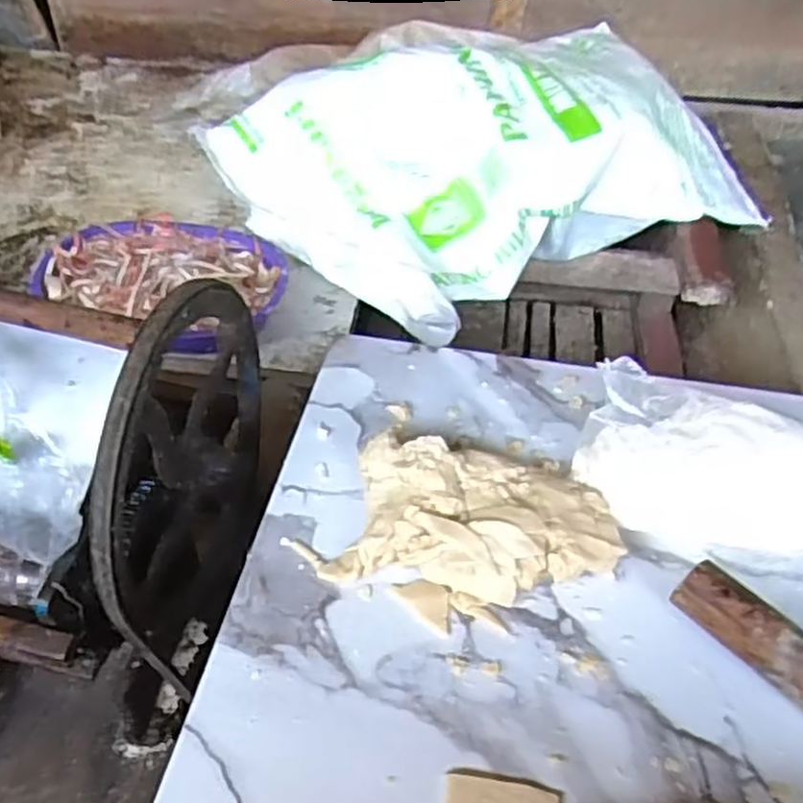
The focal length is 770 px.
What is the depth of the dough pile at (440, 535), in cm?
50.2
